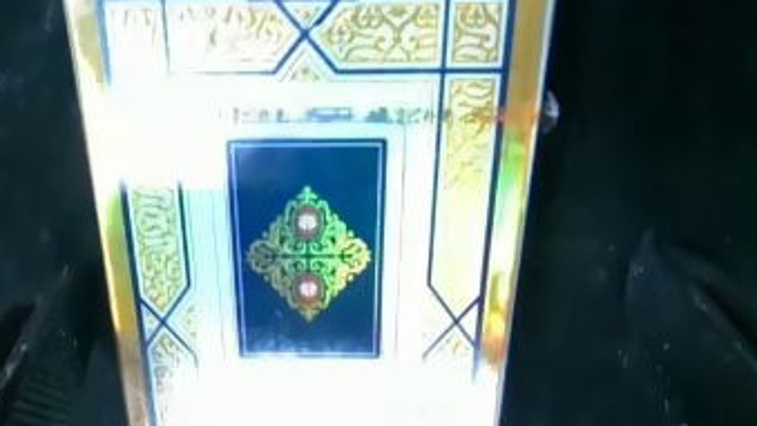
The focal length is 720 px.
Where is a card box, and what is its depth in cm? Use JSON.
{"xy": [313, 270], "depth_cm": 10.5}
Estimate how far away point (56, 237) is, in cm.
12.2
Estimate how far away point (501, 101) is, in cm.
9.4
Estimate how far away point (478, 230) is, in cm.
10.2
